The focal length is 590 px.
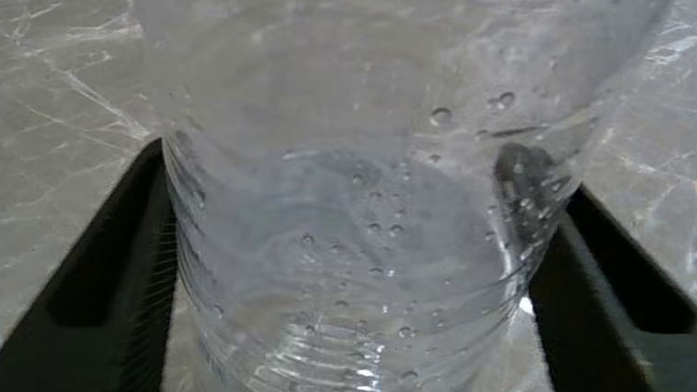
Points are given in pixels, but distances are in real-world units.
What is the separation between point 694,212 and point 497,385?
0.408 ft

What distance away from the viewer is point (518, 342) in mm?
188

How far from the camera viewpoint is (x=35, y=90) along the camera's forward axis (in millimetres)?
256

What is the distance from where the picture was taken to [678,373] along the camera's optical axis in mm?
75

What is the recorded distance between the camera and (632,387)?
0.08m

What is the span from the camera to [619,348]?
8.0 centimetres

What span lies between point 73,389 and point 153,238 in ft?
0.10

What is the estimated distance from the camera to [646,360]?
7.7 cm

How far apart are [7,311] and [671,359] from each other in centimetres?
17.2

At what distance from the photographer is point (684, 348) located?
7.8cm

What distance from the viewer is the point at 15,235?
193 mm

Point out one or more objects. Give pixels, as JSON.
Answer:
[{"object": "bottle", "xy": [386, 116]}]

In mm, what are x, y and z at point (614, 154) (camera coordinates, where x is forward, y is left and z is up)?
(266, -114, 18)

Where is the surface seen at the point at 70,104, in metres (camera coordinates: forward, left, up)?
(0.251, 0.123, 0.041)
